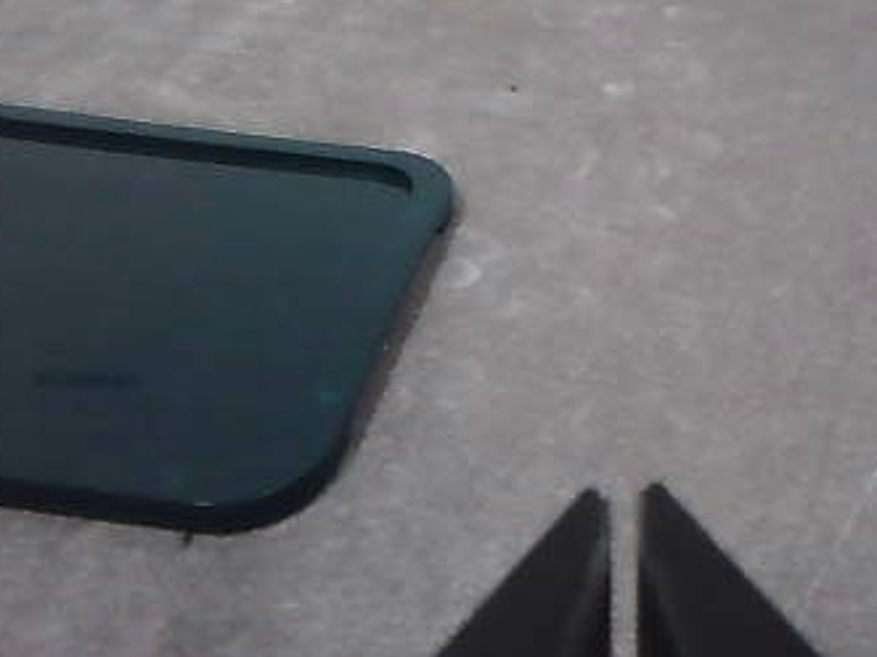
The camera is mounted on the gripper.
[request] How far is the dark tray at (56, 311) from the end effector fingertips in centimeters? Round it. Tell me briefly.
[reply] Around 25 cm, I'd say.
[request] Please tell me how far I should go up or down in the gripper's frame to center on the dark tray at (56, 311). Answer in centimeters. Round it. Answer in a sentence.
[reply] Shift 6 cm down.
